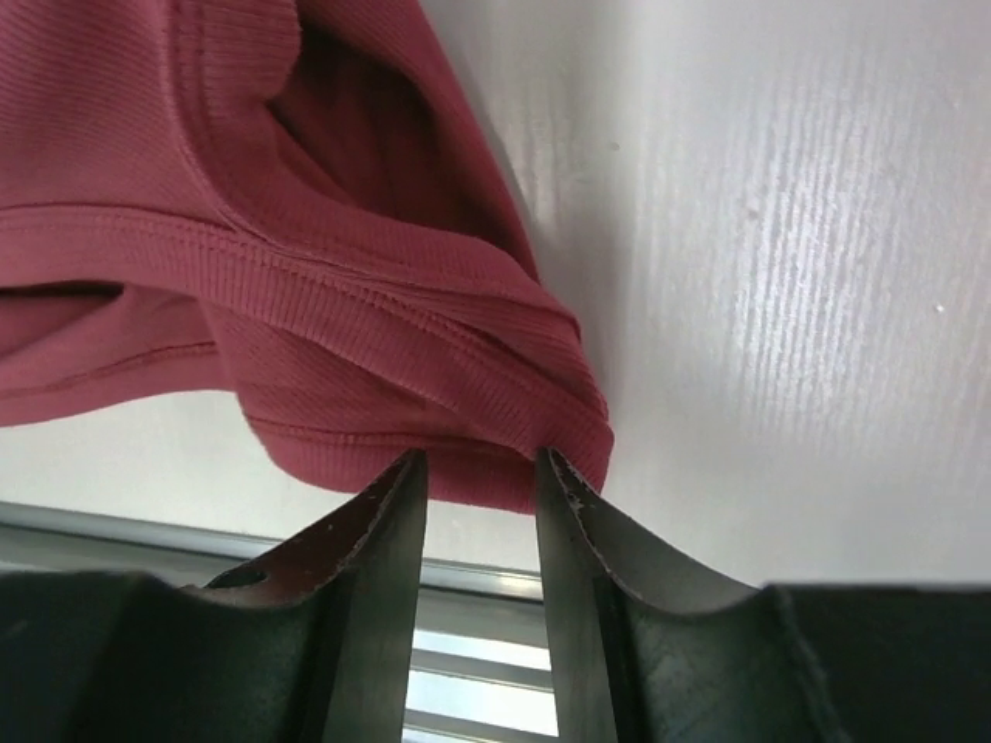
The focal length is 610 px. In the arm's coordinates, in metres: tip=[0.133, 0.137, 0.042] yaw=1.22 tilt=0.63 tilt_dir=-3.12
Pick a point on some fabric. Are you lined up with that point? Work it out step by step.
Fabric: at (256, 205)
Where the gripper would land if lowered straight down: (489, 444)
Offset right in the picture ≈ -0.031 m
Offset up in the picture ≈ 0.060 m
Picture right, in the arm's axes = (cos(yaw), sin(yaw)) = (cos(1.22), sin(1.22)) = (0.344, 0.939)
Picture up, in the arm's axes = (-sin(yaw), cos(yaw)) = (-0.939, 0.344)
Move = offset right × picture right + offset up × picture up = -0.031 × (0.344, 0.939) + 0.060 × (-0.939, 0.344) = (-0.067, -0.008) m
Goal = tip + move = (0.133, 0.137) + (-0.067, -0.008) = (0.066, 0.129) m
Distance to move = √((-0.067)² + (-0.008)²) = 0.067 m
Lined up (within 0.02 m)? 0.067 ≥ 0.02, so no
